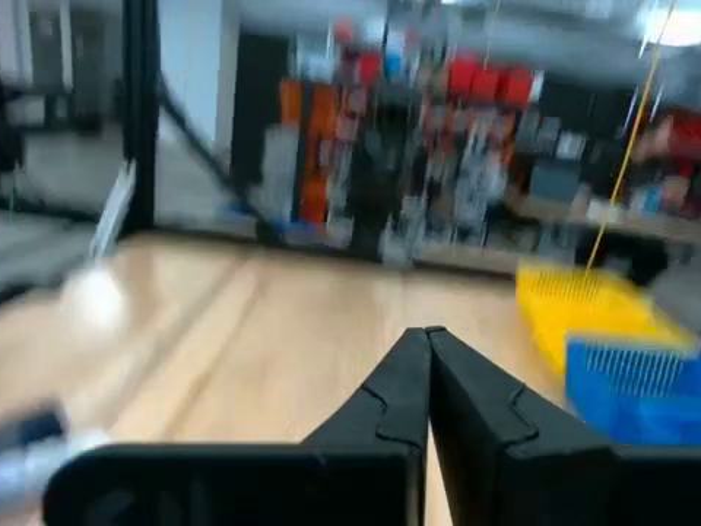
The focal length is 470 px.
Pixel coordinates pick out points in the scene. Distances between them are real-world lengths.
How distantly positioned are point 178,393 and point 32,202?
0.577 meters

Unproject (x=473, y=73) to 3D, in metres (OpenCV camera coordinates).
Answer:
(0.592, -0.904, 2.211)

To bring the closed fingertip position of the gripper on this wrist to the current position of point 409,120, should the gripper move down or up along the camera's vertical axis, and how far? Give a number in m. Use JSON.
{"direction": "up", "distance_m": 0.212}

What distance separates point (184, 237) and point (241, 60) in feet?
11.712

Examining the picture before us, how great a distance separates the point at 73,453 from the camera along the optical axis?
30.7 centimetres

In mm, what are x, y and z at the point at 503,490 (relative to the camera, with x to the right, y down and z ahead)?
(19, 28, 56)

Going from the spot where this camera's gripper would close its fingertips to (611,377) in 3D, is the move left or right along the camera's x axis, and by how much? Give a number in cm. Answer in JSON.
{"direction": "right", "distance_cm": 25.6}

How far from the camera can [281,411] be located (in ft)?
1.306

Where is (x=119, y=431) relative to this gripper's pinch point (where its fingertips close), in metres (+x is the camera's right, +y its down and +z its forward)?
(-0.187, 0.105, 0.244)

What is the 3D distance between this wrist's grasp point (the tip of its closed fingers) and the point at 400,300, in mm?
556

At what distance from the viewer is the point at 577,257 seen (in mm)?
2650

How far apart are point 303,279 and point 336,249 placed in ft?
0.363

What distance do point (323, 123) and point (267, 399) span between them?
2.426 meters

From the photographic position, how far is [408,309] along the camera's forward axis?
0.637 meters

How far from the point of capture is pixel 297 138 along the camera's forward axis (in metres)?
2.750

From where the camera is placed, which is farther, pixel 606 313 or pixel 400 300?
pixel 400 300

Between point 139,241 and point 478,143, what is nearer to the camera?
point 139,241

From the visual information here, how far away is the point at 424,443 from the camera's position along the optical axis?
0.058m

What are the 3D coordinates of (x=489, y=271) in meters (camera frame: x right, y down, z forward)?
(0.236, 0.014, 0.781)

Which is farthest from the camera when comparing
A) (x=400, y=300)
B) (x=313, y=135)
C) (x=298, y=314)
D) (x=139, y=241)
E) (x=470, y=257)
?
(x=313, y=135)

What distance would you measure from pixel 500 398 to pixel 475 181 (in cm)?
234.1

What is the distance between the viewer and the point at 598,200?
2367 mm

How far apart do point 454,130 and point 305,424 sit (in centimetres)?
211.9

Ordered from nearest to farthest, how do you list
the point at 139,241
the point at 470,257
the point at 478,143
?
the point at 139,241
the point at 470,257
the point at 478,143

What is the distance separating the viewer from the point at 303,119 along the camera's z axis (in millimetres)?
2697

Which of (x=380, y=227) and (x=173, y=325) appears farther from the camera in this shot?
(x=380, y=227)

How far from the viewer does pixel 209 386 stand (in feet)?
1.375
